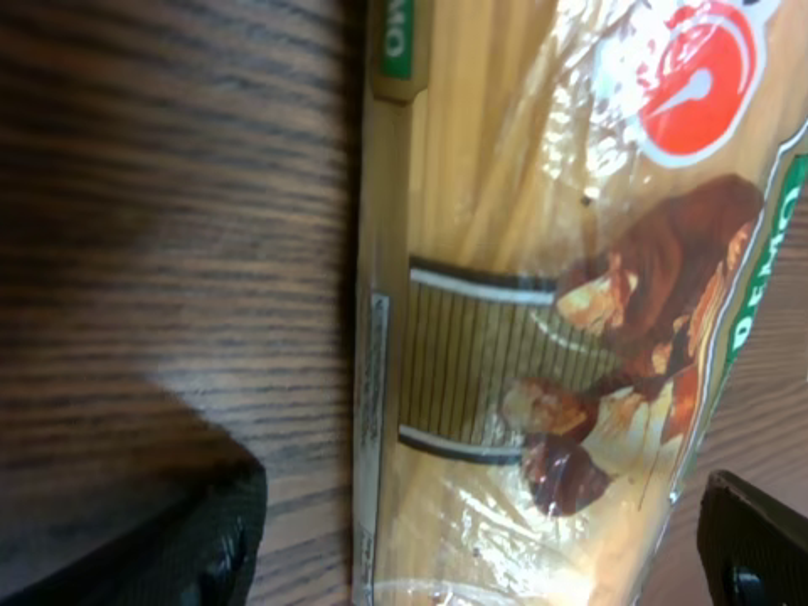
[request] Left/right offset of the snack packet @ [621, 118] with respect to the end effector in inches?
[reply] right: 0.8 inches
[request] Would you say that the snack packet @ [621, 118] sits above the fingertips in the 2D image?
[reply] yes
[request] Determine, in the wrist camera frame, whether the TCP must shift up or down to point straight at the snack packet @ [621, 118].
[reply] up
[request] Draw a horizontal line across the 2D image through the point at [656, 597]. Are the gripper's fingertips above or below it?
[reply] above
